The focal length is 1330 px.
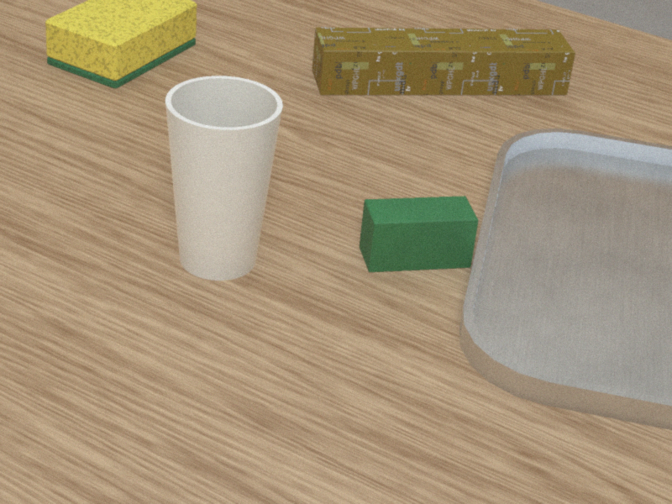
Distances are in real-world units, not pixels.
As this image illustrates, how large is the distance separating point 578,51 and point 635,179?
0.217 m

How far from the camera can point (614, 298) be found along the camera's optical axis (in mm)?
807

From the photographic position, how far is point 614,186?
92.2 centimetres

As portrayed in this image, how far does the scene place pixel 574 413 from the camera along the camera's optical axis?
2.352 ft

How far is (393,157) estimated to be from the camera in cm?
93.7

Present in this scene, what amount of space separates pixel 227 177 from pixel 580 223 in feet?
0.849

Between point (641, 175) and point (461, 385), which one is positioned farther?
point (641, 175)

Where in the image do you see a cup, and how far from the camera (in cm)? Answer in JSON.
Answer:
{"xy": [221, 170], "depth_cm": 74.3}

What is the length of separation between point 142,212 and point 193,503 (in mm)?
263

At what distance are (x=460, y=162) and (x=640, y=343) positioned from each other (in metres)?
0.223

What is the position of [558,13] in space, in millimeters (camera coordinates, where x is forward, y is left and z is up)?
(1181, -198, 212)

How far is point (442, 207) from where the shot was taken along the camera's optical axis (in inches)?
32.06

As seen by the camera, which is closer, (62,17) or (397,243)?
(397,243)

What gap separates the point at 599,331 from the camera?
777mm

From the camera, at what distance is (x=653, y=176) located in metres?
0.939

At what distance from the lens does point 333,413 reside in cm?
70.0

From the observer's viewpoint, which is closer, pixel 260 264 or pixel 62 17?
pixel 260 264

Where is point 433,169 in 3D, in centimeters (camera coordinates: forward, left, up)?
(92.8, -6.8, 5.8)

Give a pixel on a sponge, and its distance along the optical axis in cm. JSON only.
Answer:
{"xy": [119, 38], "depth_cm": 97.7}
